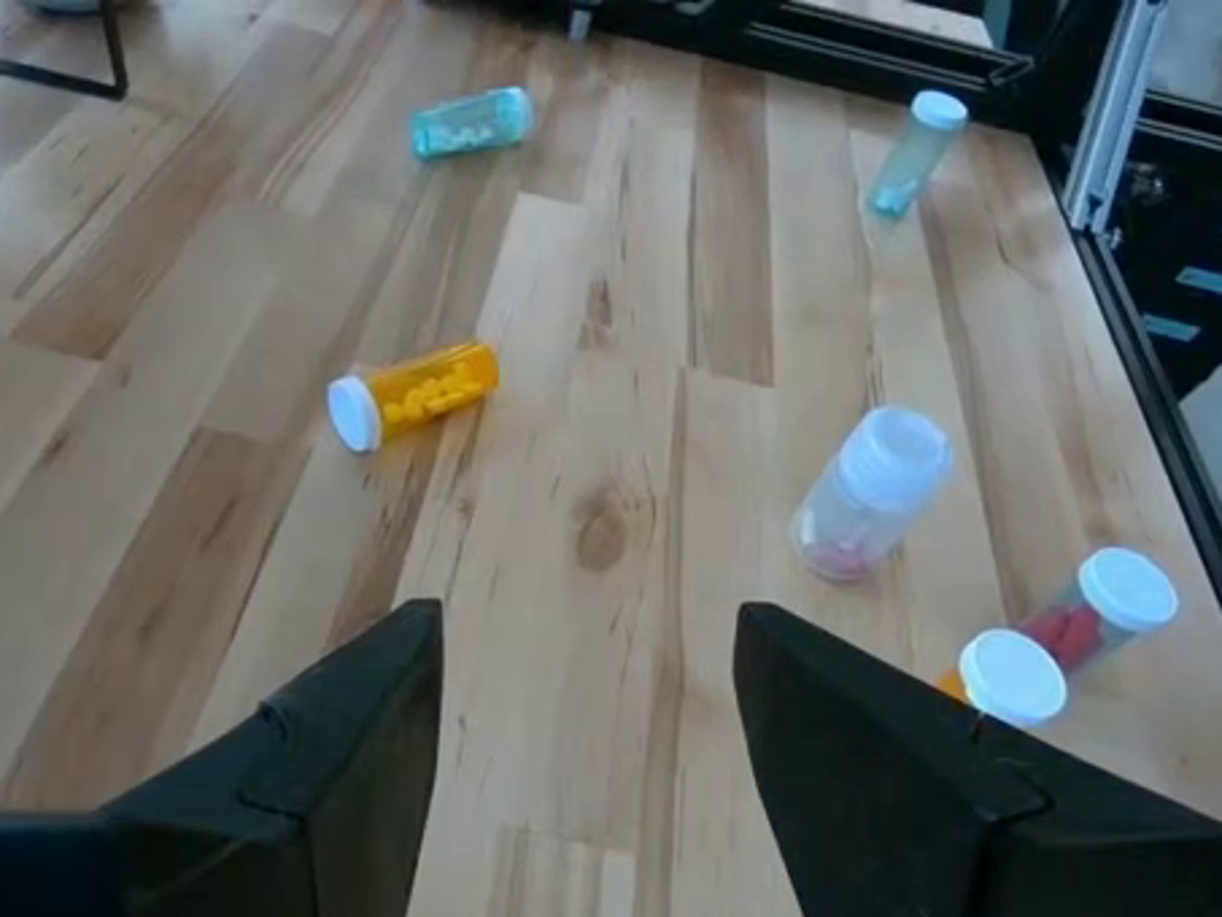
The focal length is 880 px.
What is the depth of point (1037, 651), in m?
0.24
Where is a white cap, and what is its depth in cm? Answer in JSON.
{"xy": [1123, 581], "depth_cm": 26.4}
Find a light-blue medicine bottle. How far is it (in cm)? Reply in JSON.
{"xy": [937, 109], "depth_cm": 45.2}
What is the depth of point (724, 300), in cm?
41.8
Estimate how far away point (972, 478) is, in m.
0.37
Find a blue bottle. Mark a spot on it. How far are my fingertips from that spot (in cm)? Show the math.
Where the fingertips would meet: at (607, 645), depth ≈ 11.0 cm
Blue bottle: at (476, 122), depth ≈ 45.2 cm
Ahead = object depth - fingertip depth = 45.2 - 11.0 = 34.2 cm
Right of the fingertips ≈ -3.6 cm
Down from the fingertips ≈ -21.1 cm
Total distance = √(ahead² + right² + down²) = √(34.2² + (-3.6)² + (-21.1)²) = 40.3 cm
